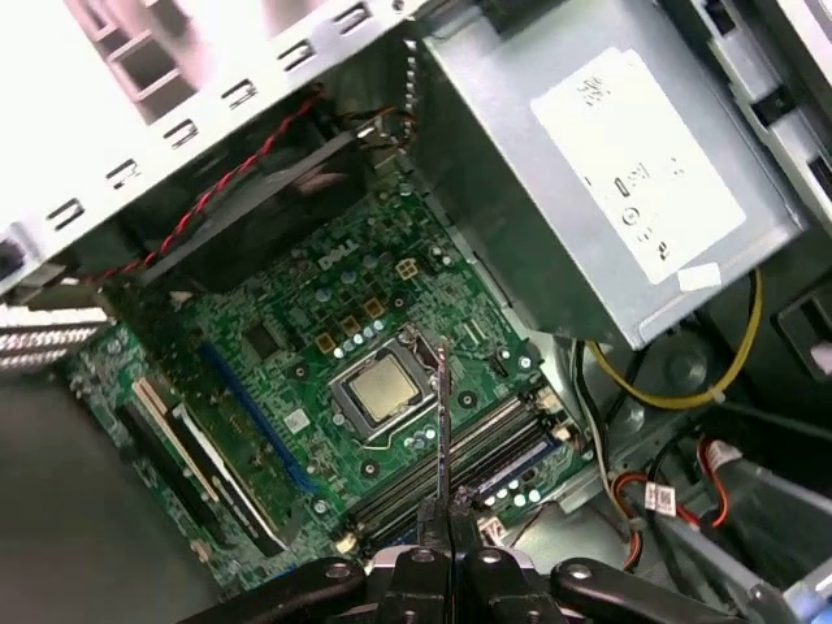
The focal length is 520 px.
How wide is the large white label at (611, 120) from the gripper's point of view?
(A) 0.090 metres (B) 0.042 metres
B
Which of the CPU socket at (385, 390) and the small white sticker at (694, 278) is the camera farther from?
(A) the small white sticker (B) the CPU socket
B
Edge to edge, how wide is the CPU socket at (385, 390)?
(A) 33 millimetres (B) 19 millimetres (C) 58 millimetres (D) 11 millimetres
C
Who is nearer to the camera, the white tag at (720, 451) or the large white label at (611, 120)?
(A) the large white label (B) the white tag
A
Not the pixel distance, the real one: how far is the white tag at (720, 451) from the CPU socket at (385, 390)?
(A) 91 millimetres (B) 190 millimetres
B
